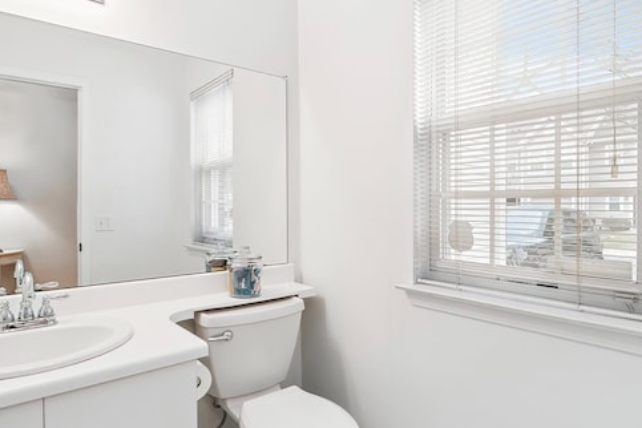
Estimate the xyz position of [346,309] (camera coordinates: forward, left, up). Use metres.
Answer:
(1.82, -0.11, -0.43)

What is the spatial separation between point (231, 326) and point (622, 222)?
4.09 feet

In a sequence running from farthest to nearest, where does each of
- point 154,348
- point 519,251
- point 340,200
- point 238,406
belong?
point 340,200 → point 238,406 → point 519,251 → point 154,348

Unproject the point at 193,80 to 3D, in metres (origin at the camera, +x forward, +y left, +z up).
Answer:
(1.73, 0.56, 0.59)

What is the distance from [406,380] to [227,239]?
3.14ft

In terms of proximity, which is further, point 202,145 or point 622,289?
point 202,145

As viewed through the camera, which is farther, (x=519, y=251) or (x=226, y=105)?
(x=226, y=105)

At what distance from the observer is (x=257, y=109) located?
1935mm

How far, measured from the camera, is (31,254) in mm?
1335

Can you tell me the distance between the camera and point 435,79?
151 cm

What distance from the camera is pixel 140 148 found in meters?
1.60

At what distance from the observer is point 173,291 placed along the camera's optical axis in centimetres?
163

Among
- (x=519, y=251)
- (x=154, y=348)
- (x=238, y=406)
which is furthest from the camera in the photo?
(x=238, y=406)

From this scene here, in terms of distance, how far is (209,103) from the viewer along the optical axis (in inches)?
70.1

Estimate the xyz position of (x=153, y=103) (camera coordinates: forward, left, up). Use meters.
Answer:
(1.64, 0.71, 0.47)

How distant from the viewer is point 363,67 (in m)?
1.73

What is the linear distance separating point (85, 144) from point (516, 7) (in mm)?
1539

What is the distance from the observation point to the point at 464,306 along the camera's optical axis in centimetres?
139

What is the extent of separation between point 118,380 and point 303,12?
6.00 feet

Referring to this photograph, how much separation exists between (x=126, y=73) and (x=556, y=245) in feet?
5.35

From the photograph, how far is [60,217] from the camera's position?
141 cm

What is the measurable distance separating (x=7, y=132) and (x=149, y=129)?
0.50 meters

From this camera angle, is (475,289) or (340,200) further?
(340,200)
